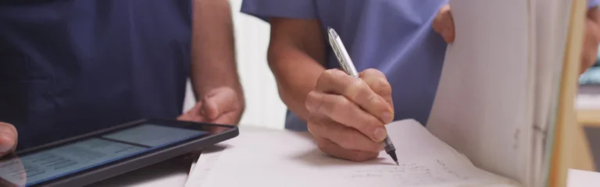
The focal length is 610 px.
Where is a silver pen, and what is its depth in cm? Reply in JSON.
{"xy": [354, 72], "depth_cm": 50.5}
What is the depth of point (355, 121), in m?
0.477
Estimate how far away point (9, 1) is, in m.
0.683
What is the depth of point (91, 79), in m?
0.742
